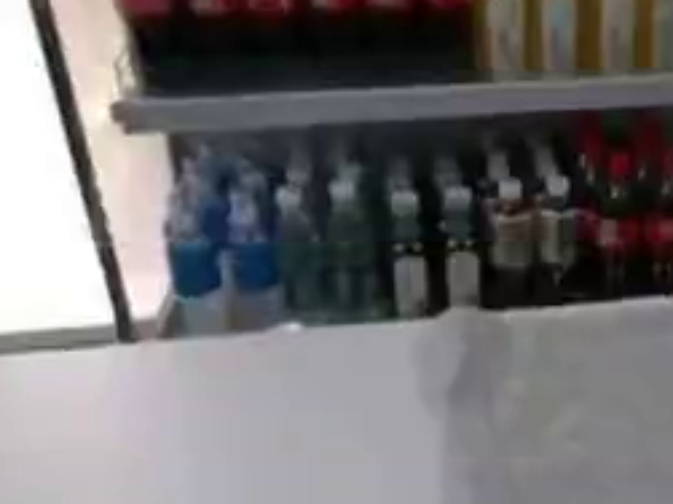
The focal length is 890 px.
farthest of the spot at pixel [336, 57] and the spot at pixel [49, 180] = the spot at pixel [49, 180]
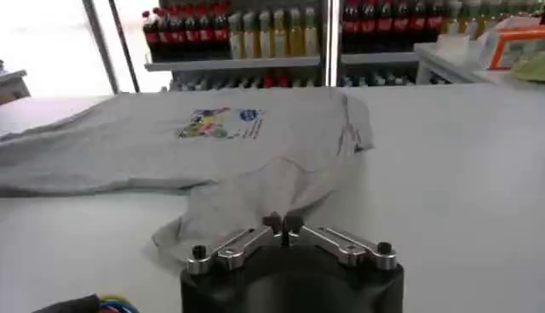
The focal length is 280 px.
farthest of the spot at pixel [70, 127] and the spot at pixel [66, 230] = the spot at pixel [70, 127]
